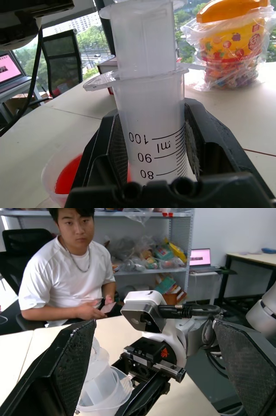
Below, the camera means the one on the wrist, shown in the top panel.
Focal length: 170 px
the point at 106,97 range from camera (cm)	56.1
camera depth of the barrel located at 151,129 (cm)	7.7
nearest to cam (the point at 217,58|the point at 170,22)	point at 170,22
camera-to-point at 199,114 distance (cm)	7.3
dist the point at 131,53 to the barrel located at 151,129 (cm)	3.4
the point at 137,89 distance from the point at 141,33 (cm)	2.2
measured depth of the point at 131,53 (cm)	7.1
